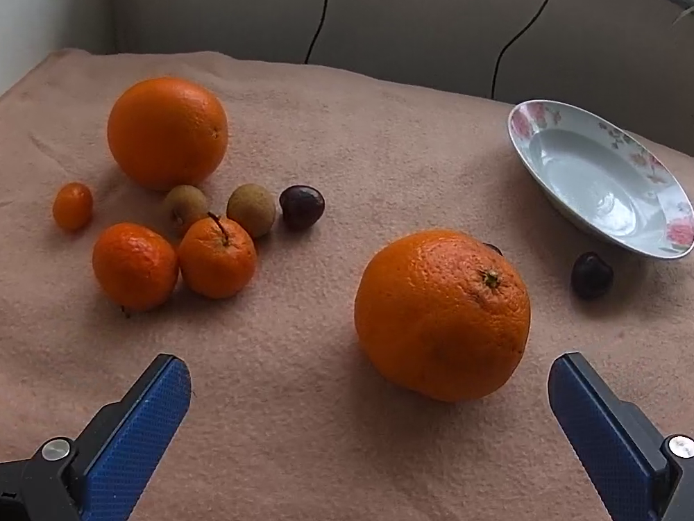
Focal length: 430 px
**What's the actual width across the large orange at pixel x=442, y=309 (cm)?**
roughly 6.9cm

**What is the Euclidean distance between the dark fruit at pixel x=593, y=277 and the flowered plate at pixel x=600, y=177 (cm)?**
roughly 14.2cm

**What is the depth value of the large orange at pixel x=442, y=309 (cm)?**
roughly 14.6cm

